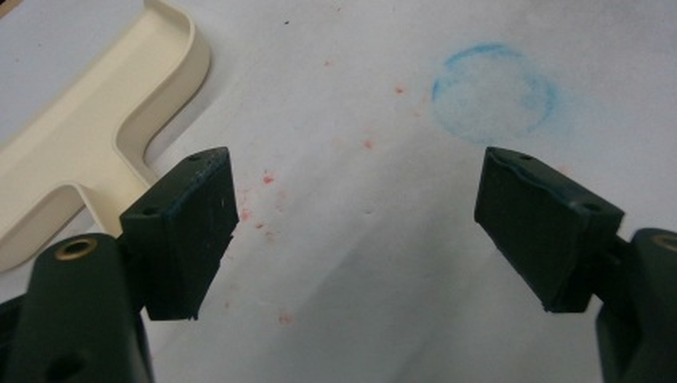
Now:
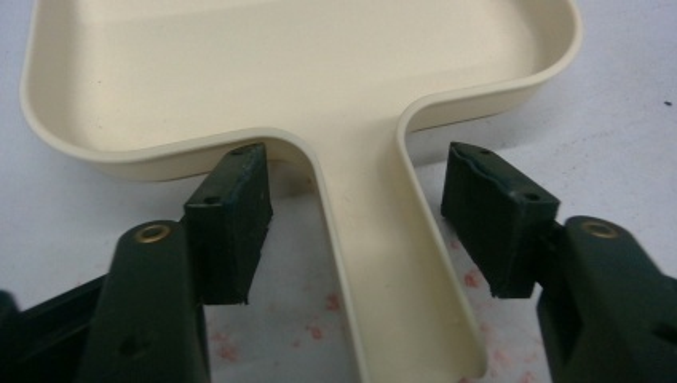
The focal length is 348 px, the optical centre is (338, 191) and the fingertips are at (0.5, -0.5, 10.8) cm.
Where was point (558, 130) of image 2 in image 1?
[233, 75]
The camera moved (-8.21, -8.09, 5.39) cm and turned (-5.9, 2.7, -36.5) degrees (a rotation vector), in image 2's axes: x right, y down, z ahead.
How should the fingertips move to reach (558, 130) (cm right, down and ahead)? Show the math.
Same point in image 1: (233, 75)
Lens distortion: small
With the camera's turn undone = (233, 75) rotated by (5.9, -2.7, 36.5) degrees = (317, -14)
Disparity in x = 317 - 558 = -241 px
Pixels from centre = 317 - 338 = -21 px
Depth = (focal length · move right - pixels from centre · move ahead) / disparity = (348 · (-8.21) - (-21) · 5.39) / (-241) = (-2857.08 - (-113.19)) / (-241) = -2743.89 / (-241) = 11.4 cm
Right of the camera = (x - centre x) · depth / focal length = (558 - 338) · 11.4 / 348 = 7.2 cm
Down from the camera = (y - centre y) · depth / focal length = (130 - 191) · 11.4 / 348 = -2.0 cm
Offset = (right, down, depth) - fingertips = (7.2, -2.0, 11.4) - (0.5, -0.5, 10.8) = (6.7, -1.5, 0.6) cm
Between the fingers? no
